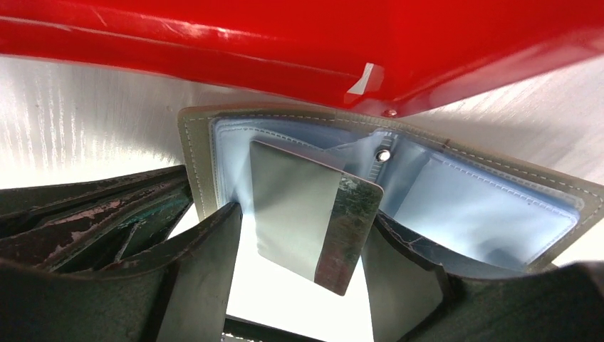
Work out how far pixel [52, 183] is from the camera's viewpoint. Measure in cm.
16.3 cm
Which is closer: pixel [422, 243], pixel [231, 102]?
pixel [422, 243]
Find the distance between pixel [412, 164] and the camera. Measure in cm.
12.5 cm
